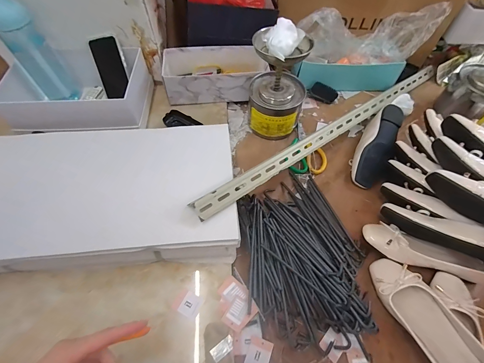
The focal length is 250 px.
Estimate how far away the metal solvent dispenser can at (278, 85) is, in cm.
59.4
